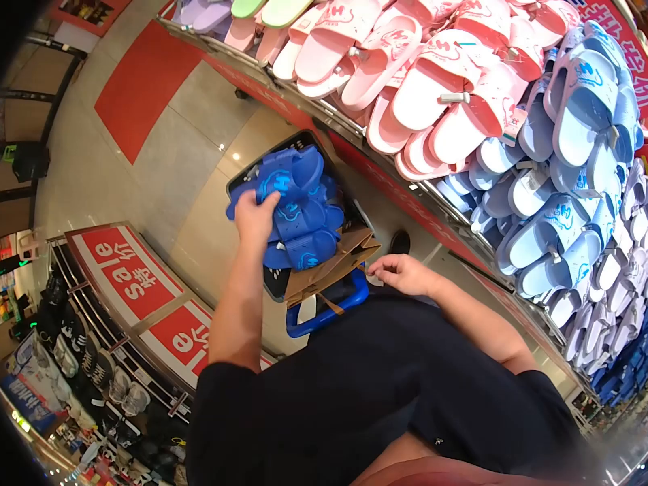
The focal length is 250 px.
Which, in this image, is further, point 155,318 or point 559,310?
point 155,318

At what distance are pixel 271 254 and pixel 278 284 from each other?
0.126 metres

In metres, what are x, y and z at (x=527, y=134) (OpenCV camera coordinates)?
(0.353, -0.195, 0.299)

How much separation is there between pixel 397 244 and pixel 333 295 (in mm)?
797

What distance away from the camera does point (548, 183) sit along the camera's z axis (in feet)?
1.124

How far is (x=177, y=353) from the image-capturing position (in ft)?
3.091

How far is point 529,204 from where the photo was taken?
353 mm

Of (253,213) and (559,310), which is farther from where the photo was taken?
(559,310)

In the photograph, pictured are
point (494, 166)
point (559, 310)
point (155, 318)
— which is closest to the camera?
point (494, 166)

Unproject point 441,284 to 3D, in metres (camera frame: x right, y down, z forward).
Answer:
(0.211, 0.075, 0.411)

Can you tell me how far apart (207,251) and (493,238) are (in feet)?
5.161

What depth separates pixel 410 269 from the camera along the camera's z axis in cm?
44.2

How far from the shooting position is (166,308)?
1147 millimetres

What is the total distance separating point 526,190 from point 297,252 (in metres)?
0.595

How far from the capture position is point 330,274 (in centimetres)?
65.2

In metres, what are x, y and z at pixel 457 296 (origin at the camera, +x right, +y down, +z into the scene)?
(0.235, 0.095, 0.390)

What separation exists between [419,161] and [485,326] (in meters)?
0.320

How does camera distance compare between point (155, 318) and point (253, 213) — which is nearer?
point (253, 213)

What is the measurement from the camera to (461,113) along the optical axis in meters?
0.336

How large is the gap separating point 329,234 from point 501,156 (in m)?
0.489

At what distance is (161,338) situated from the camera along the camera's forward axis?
0.951 m

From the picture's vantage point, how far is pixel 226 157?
137.0cm

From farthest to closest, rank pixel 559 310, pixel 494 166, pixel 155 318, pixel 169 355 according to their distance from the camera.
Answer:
pixel 155 318 > pixel 169 355 > pixel 559 310 > pixel 494 166
